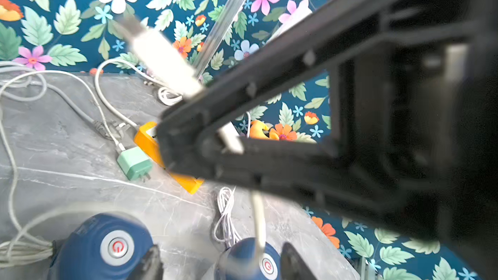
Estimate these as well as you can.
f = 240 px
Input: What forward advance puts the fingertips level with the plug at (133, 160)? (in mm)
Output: That'd be 272 millimetres.
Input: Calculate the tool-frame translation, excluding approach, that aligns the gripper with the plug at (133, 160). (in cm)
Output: To line the gripper up with the plug at (133, 160) in its own frame, it should move 15.6 centimetres to the left and 15.4 centimetres down.
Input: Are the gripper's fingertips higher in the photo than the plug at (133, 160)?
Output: No.
